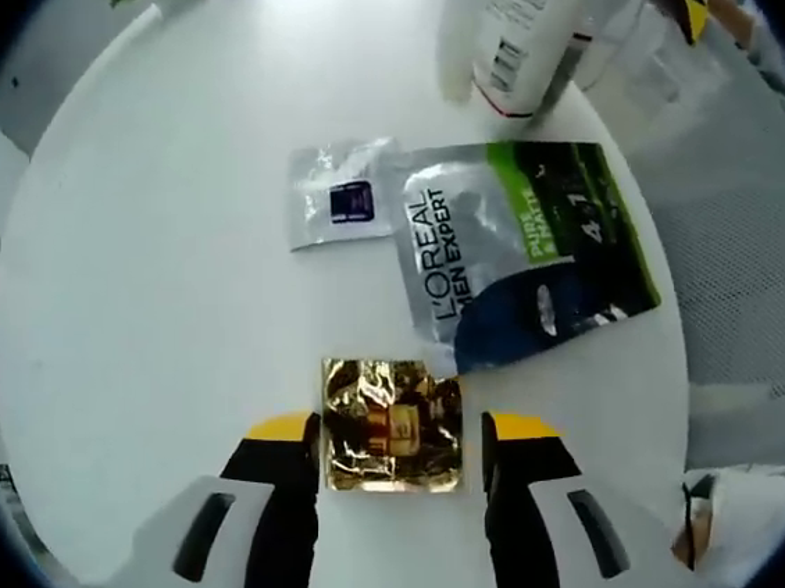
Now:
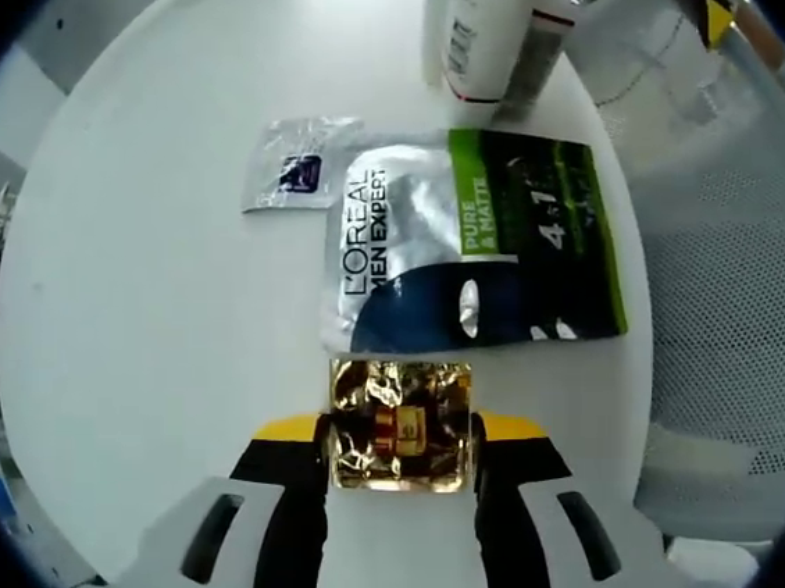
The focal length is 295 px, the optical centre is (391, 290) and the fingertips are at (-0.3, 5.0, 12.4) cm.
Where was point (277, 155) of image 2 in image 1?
[318, 184]
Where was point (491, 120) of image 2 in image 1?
[521, 131]
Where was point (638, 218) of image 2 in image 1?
[646, 199]
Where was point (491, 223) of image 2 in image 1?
[547, 229]
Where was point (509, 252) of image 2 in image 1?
[566, 253]
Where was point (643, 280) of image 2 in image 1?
[662, 254]
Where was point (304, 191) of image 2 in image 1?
[361, 219]
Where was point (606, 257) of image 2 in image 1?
[633, 242]
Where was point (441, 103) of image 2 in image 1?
[466, 118]
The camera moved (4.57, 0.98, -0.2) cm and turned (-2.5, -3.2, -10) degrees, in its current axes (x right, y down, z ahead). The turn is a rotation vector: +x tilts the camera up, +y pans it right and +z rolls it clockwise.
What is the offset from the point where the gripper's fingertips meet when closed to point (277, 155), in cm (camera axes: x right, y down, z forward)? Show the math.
Match in image 1: (318, 184)
Lens distortion: too large to triangulate
Depth by eye ~ 14.9 cm
Right of the camera ~ -6.6 cm
Down from the camera ~ -7.8 cm
From the fingertips = (right, down, depth) - fingertips = (-6.6, -7.8, 14.9) - (-0.3, 5.0, 12.4) = (-6.3, -12.8, 2.5) cm
Would closing now pinch that exact spot? no
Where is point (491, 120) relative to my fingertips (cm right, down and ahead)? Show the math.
Match in image 1: (521, 131)
Lens distortion: too large to triangulate
Depth by eye ~ 13.6 cm
Right of the camera ~ 5.5 cm
Down from the camera ~ -9.3 cm
From the fingertips = (right, down, depth) - fingertips = (5.5, -9.3, 13.6) - (-0.3, 5.0, 12.4) = (5.8, -14.3, 1.2) cm
Would closing now pinch that exact spot? no
